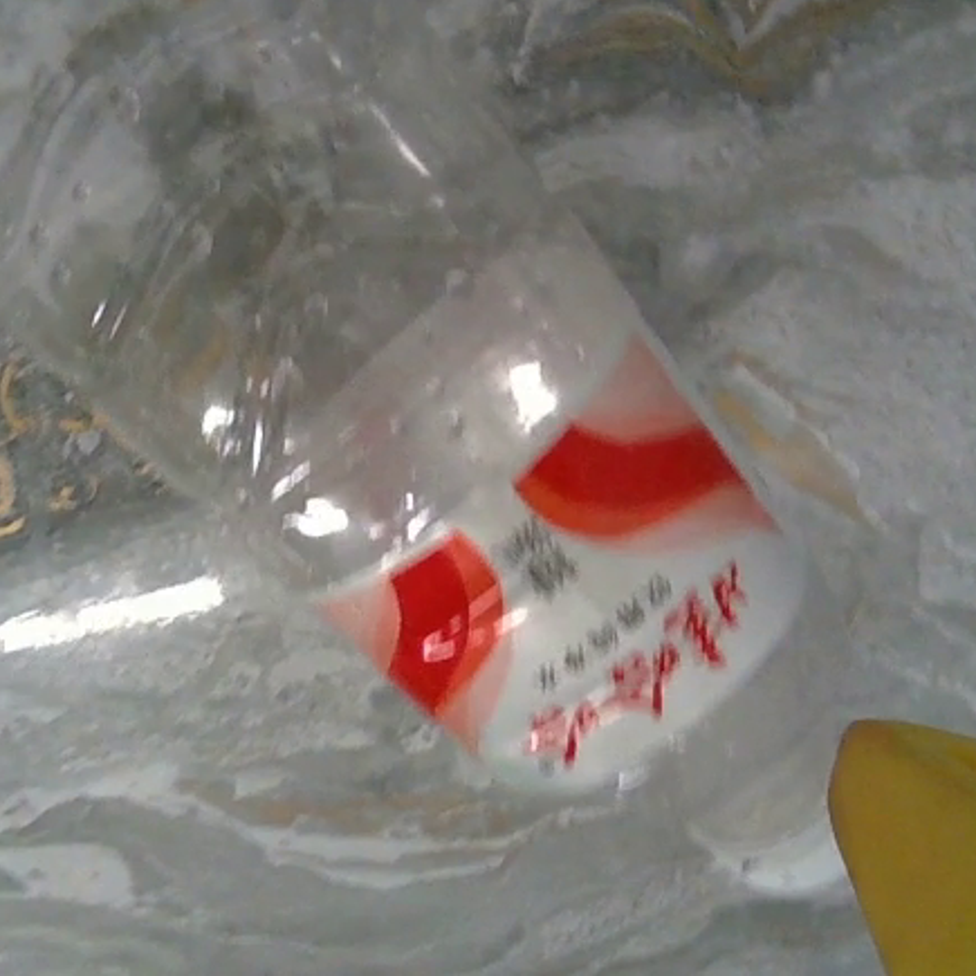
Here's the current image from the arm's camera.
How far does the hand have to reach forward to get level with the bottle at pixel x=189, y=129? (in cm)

7.9 cm

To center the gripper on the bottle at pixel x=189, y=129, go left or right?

Left

